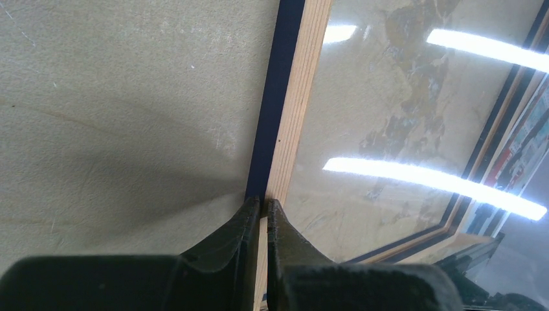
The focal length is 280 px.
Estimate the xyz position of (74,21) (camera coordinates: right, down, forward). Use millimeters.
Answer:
(-68, -45, 91)

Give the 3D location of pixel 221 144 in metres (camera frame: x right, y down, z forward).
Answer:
(-0.029, -0.007, 0.140)

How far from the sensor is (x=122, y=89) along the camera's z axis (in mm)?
106

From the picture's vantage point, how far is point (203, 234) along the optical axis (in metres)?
0.155

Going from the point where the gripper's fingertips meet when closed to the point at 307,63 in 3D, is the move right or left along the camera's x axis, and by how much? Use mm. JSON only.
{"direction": "right", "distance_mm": 22}

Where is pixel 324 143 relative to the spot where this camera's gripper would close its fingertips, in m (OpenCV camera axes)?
(0.037, -0.034, 0.033)

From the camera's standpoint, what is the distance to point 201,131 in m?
0.131

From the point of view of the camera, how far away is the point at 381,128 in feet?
0.693

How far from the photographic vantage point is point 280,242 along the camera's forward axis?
0.086m

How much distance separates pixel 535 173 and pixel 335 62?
2.294ft

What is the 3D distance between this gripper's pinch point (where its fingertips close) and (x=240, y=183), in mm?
18

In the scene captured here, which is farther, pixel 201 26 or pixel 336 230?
pixel 336 230

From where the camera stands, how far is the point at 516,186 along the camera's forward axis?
1.769ft

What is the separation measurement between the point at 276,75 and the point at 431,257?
0.414 meters

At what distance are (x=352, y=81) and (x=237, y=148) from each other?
8.5 cm

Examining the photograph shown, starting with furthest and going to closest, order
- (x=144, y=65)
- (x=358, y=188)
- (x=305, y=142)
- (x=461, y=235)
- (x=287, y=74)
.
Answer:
(x=461, y=235)
(x=358, y=188)
(x=305, y=142)
(x=287, y=74)
(x=144, y=65)

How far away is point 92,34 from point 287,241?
96 millimetres

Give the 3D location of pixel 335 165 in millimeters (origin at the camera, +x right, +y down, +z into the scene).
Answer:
(40, 5, 198)

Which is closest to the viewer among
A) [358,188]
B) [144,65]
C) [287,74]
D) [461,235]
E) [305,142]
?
[144,65]

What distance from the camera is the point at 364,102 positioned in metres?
0.188

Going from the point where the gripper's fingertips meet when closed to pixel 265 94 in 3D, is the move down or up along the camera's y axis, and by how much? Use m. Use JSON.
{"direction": "up", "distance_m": 0.056}

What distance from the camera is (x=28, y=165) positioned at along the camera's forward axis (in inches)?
3.91

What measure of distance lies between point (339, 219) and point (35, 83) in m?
0.204

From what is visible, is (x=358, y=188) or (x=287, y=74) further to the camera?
(x=358, y=188)

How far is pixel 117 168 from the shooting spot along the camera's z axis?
0.116 meters

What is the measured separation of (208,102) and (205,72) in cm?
1.3
